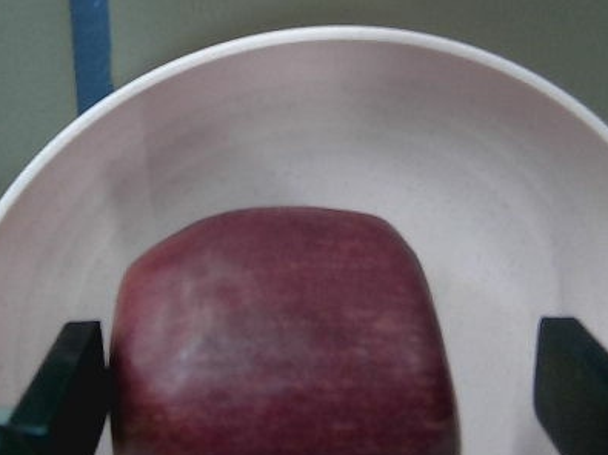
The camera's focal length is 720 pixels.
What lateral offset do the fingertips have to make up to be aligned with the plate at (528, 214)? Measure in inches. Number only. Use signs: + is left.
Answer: -2.3
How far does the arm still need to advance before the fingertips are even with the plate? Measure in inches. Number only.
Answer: 1.5
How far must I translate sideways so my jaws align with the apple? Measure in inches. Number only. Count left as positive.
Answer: 0.3
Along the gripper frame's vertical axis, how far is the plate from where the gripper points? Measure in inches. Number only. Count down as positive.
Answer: -0.7
